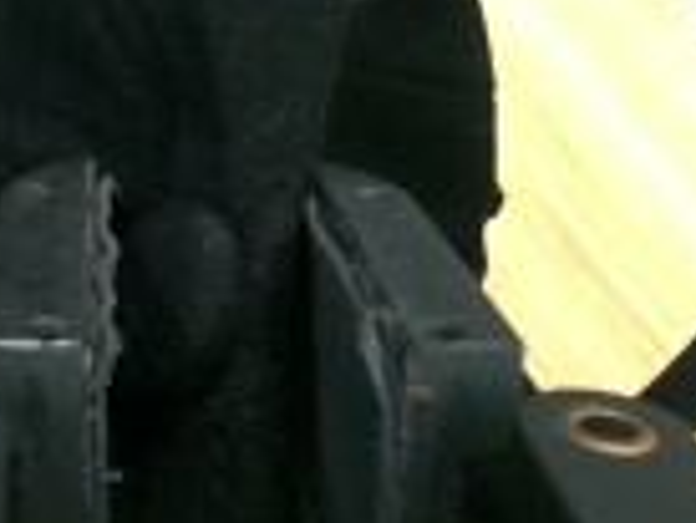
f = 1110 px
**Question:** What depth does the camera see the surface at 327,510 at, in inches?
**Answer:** 3.8 inches.

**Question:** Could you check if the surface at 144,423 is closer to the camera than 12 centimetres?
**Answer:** Yes.

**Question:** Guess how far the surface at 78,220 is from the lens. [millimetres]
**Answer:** 93 millimetres.

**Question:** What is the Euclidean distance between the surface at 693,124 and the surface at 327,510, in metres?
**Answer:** 0.423 metres.

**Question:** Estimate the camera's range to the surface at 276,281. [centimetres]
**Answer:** 9.8 centimetres.

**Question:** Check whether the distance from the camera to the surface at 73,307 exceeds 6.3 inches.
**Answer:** No.

